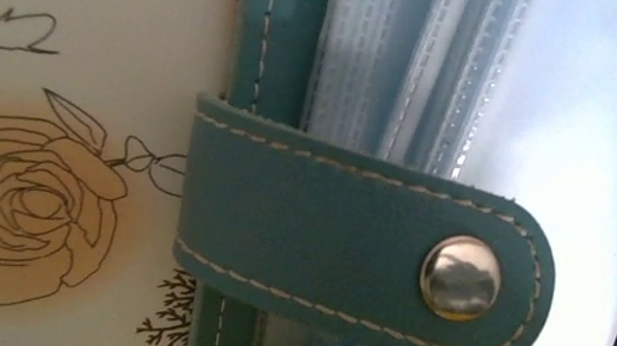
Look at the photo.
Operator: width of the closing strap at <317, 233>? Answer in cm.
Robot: approx. 2.1 cm
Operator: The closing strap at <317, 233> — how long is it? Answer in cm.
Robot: approx. 4.4 cm
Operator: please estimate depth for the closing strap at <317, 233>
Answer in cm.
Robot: approx. 6.2 cm
